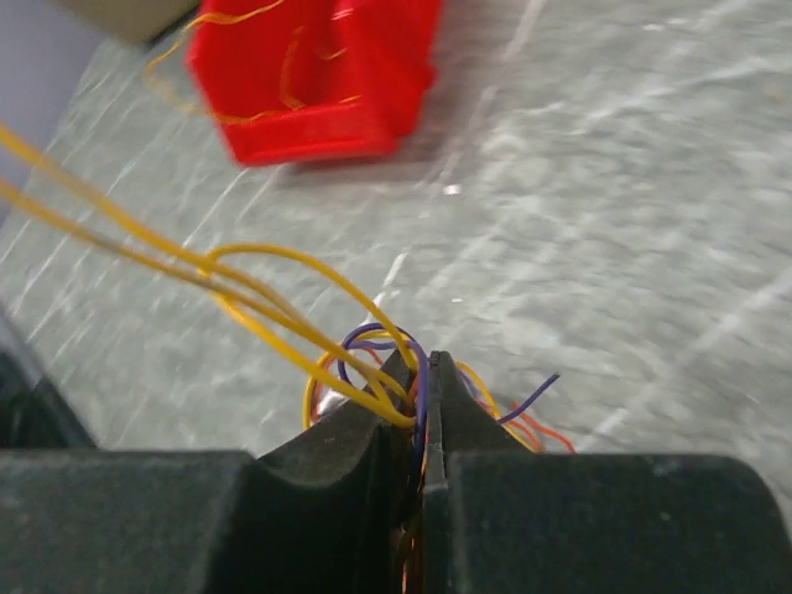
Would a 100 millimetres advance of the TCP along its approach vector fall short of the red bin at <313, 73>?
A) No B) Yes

B)

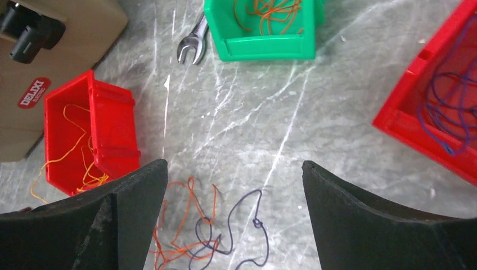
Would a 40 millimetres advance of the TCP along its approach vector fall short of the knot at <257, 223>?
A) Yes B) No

B)

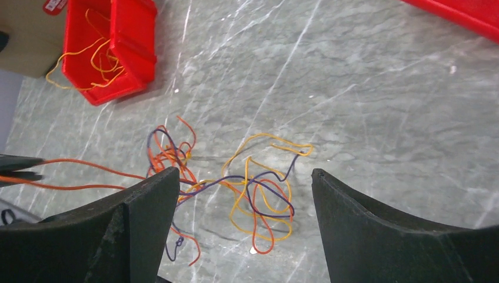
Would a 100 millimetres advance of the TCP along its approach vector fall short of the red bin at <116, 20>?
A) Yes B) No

A)

